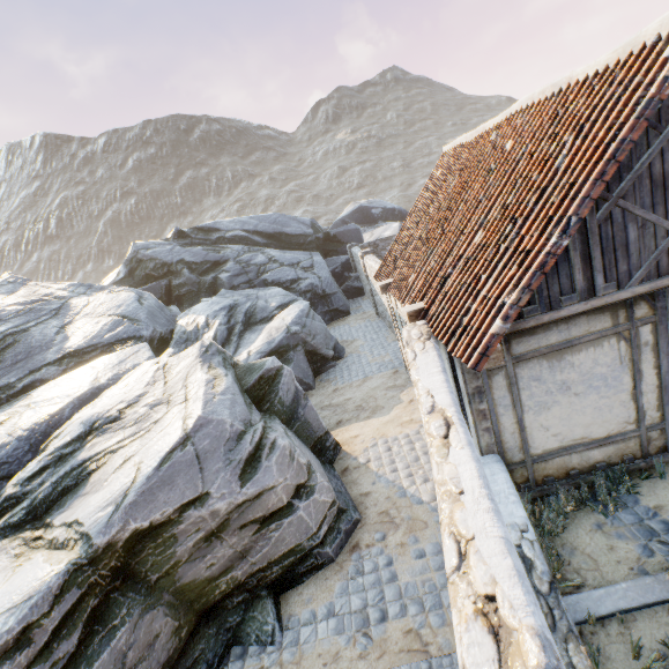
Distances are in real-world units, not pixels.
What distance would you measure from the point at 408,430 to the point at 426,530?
2831mm

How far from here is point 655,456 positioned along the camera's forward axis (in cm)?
607

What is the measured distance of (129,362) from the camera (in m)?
10.1

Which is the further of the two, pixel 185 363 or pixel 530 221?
pixel 185 363

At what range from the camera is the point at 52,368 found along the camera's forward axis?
1081 cm

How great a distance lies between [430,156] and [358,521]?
79.0 metres

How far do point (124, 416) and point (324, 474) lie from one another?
375 cm

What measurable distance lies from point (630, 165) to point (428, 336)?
10.6ft

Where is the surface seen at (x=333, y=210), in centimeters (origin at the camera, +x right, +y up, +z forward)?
(-26, 2031, 5974)

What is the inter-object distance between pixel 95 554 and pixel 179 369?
360 cm

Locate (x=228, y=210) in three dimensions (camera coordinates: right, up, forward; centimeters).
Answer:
(-2175, 2532, 7377)

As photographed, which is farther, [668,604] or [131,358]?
[131,358]

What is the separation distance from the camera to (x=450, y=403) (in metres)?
4.00

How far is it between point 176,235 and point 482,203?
20499 mm

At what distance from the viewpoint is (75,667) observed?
405cm

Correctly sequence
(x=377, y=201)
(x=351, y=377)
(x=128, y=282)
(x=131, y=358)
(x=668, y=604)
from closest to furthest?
(x=668, y=604), (x=131, y=358), (x=351, y=377), (x=128, y=282), (x=377, y=201)

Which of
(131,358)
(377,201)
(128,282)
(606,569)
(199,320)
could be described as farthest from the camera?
(377,201)

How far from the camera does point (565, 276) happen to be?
4.90 m

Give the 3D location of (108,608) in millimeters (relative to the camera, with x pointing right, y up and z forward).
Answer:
(-2737, -3292, 4494)

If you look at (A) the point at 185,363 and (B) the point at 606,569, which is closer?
(B) the point at 606,569

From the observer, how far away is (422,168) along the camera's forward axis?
224 feet

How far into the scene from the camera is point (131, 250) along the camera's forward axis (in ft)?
68.6

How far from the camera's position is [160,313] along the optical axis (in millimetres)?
14843
